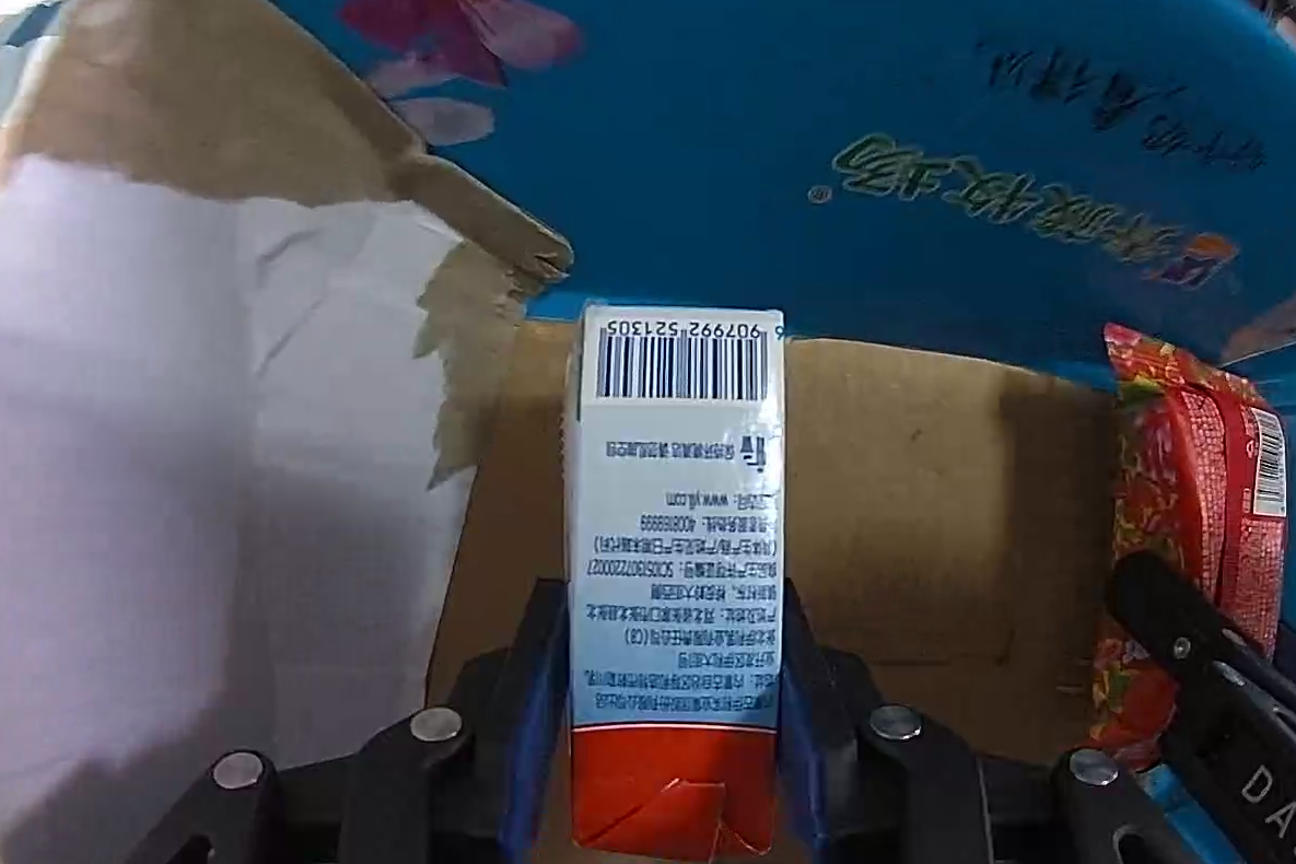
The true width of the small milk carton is 3.1 centimetres.
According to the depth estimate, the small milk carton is 9.3 centimetres from the camera.
